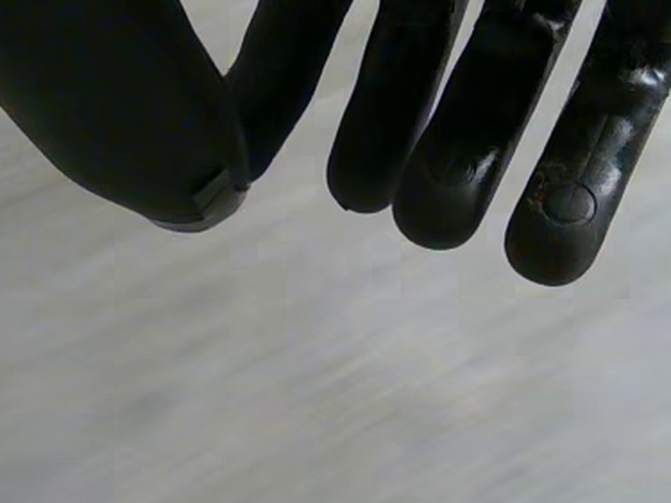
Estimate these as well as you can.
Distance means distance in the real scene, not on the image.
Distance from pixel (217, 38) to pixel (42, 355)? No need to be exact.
Roughly 28 centimetres.
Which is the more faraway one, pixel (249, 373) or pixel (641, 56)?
Pixel (249, 373).
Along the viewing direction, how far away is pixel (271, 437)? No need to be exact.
Roughly 51 centimetres.
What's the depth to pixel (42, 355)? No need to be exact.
Roughly 49 centimetres.
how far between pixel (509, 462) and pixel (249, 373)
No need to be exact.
Roughly 21 centimetres.
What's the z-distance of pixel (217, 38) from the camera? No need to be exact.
Roughly 58 centimetres.
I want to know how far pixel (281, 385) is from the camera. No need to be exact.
Roughly 52 centimetres.
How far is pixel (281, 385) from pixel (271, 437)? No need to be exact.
Roughly 4 centimetres.
